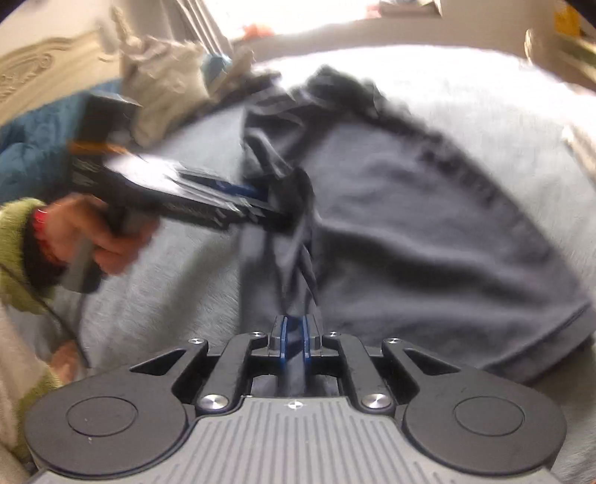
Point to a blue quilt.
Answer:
(34, 149)

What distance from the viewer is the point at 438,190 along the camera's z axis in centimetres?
21.3

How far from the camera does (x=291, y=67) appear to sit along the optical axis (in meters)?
0.78

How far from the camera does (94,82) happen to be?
95.3 centimetres

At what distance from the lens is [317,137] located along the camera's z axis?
1.051 ft

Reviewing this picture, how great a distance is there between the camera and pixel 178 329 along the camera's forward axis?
211 mm

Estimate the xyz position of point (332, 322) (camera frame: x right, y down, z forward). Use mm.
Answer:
(23, 41, 174)

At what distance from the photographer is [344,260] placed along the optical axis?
7.82 inches

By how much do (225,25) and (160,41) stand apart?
45.04 inches

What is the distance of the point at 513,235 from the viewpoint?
15.7 cm

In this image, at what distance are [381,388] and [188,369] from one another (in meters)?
0.05

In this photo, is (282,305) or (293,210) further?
(293,210)

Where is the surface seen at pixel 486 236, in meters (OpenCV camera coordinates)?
(0.139, -0.015, 0.170)

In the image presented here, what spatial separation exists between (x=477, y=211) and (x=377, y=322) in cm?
12.3

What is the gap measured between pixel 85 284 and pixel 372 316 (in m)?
0.24

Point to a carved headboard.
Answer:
(34, 71)

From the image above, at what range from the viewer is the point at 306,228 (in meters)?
0.23

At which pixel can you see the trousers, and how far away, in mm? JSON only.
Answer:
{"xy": [428, 223], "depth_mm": 197}

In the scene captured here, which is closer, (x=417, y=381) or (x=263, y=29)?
(x=417, y=381)

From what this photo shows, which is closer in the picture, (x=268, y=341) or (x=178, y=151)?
(x=268, y=341)
